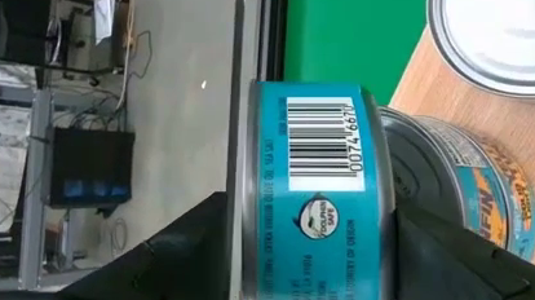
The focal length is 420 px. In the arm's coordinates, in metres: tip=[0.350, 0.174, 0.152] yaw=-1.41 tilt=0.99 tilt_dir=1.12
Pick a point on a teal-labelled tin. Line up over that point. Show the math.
Teal-labelled tin: at (314, 235)
Where the gripper would land: (461, 203)
Error right in the image ≈ 0.016 m, after correcting for the viewing angle (in raw pixels, the point is left of the landing spot)
Error up in the image ≈ -0.006 m
Image right, in the arm's axes = (cos(yaw), sin(yaw)) = (cos(-1.41), sin(-1.41)) = (0.160, -0.987)
Image up, in the arm's axes = (-sin(yaw), cos(yaw)) = (0.987, 0.160)
Move = error right · image right + error up · image up = 0.016 · (0.160, -0.987) + (-0.006) · (0.987, 0.160) = (-0.003, -0.017) m
Target = tip + move = (0.350, 0.174) + (-0.003, -0.017) = (0.347, 0.157) m
Length of the move = √((-0.003)² + (-0.017)²) = 0.017 m
Lined up before the move (within 0.02 m)? 0.017 < 0.02, so yes
